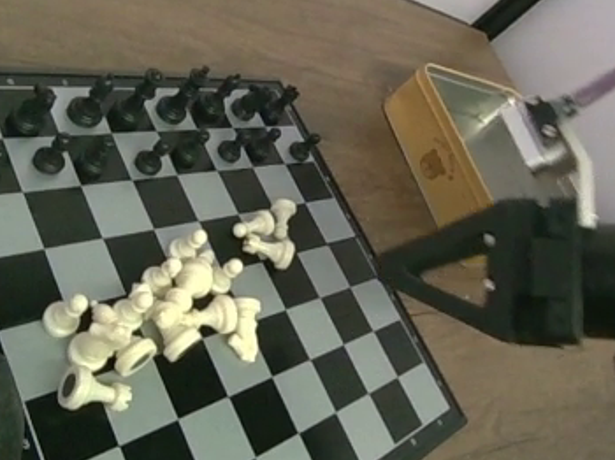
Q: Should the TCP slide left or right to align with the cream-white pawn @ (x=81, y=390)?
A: Left
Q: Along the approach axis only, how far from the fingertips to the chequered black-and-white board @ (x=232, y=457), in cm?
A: Approximately 16.1 cm
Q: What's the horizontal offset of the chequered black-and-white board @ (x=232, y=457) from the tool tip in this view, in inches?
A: Left by 1.9 in
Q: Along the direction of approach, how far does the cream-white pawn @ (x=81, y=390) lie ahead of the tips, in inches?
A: Approximately 5.5 in
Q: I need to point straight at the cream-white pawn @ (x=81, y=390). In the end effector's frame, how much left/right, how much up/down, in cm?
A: Left by 10.4 cm; down by 13.9 cm
